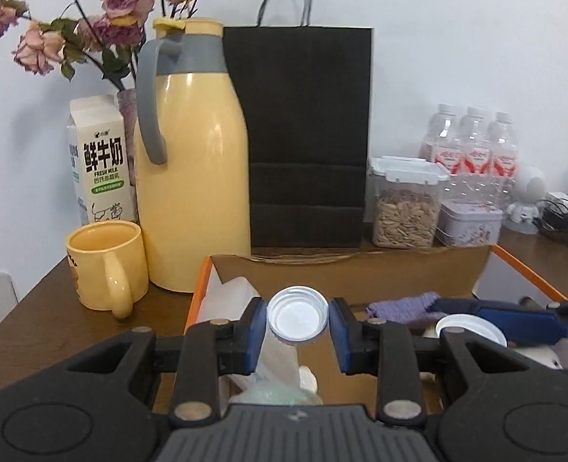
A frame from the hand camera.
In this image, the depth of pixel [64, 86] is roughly 55.9 cm.
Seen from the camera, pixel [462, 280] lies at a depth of 38.9 cm.
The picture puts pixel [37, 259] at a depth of 69.5 cm.
